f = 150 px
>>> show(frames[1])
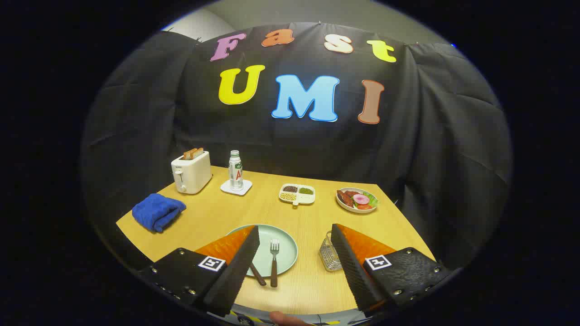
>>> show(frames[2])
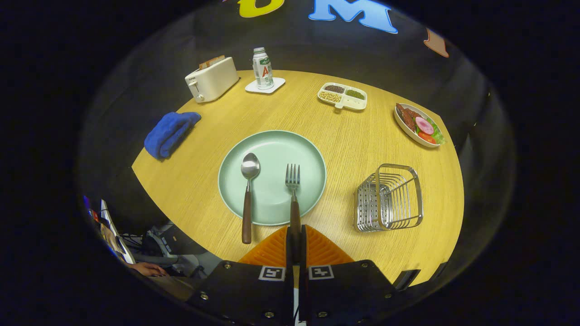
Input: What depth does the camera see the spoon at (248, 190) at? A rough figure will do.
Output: About 247 mm.
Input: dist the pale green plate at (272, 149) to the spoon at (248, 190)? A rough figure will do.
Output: They're about 118 mm apart.
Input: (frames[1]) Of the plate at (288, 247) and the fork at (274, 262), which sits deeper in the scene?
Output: That's the plate.
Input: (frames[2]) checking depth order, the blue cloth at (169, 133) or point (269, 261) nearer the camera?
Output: Point (269, 261) is closer.
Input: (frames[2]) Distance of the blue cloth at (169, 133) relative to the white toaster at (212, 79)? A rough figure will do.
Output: I'd say 275 mm.
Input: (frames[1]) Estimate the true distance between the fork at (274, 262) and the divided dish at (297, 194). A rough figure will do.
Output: Best guess: 379 mm.
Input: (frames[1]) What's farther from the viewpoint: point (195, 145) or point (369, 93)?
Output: Point (195, 145) is more distant.
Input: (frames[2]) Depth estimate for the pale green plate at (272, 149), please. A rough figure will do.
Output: About 316 mm from the camera.
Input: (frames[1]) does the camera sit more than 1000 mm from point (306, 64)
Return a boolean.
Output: False
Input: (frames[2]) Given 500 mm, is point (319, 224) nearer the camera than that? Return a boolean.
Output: True
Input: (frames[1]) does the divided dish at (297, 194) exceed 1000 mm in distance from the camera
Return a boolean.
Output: False
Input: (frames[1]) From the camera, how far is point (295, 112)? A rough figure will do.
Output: The depth is 739 mm.
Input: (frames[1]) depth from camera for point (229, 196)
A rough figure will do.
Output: Its depth is about 594 mm.
